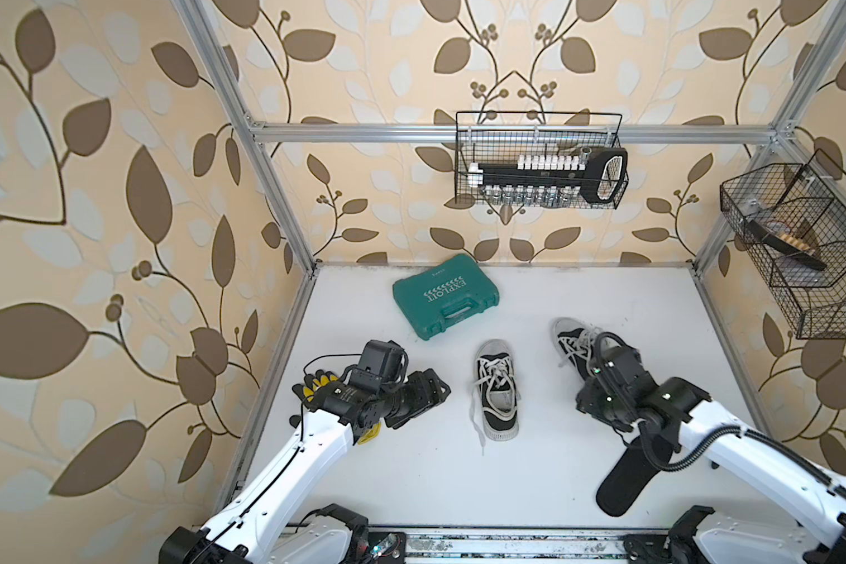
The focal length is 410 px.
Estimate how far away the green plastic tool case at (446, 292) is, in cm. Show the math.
Edge pixels: (407, 312), (486, 272)
True size: about 24.6 cm
Size in the image = sqrt((486 - 407)^2 + (312 - 272)^2) = 89 px
Depth = focal length * true size / size in the image = 410 * 24.6 / 89 = 113.3 cm
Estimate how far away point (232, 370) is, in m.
0.903
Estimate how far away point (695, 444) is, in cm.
53.3
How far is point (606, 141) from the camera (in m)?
0.929
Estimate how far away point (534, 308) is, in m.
1.142
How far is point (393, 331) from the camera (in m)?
1.088
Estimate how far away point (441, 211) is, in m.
1.112
